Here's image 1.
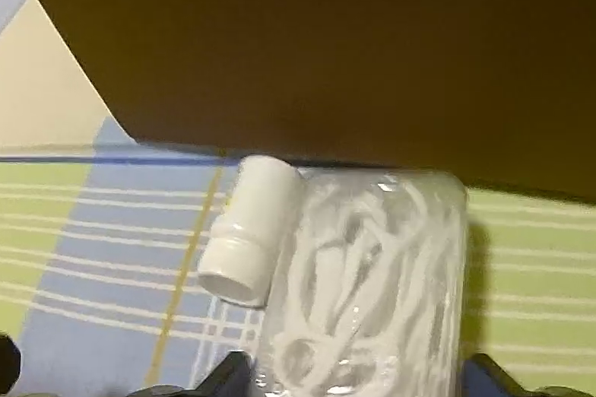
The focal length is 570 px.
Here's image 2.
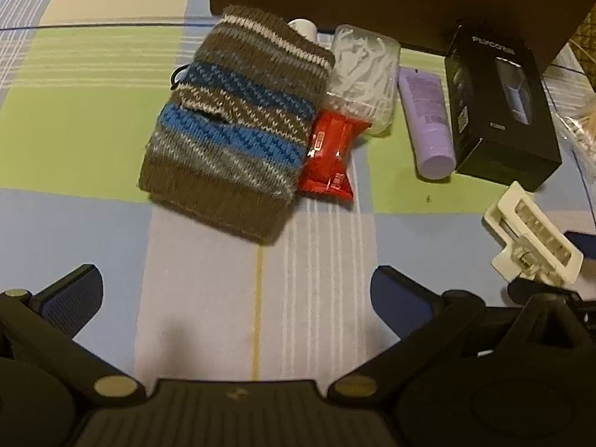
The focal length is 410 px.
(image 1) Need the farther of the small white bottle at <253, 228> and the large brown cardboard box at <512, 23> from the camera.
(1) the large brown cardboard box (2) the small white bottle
(2) the small white bottle
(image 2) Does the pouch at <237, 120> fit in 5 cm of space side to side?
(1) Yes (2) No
(2) No
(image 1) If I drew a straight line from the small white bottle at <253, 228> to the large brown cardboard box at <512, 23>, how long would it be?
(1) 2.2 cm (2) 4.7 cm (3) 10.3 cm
(3) 10.3 cm
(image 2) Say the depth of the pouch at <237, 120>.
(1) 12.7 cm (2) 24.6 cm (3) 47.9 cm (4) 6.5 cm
(2) 24.6 cm
